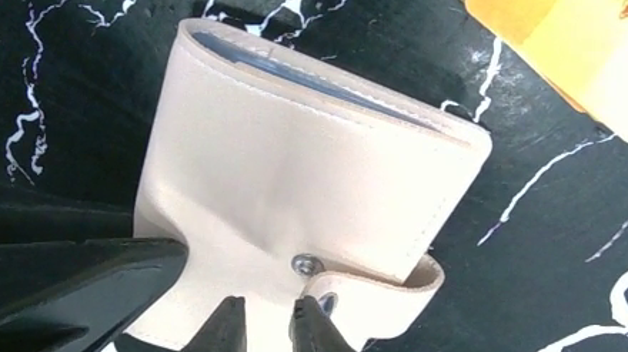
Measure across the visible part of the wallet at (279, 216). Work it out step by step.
True size ~ 8.7 cm
Edge pixels: (143, 167), (442, 276)
Size in pixels = sqrt((442 - 143)**2 + (276 - 167)**2) = 318 px
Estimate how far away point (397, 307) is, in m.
0.17
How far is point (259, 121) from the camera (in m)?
0.14
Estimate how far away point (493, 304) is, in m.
0.19
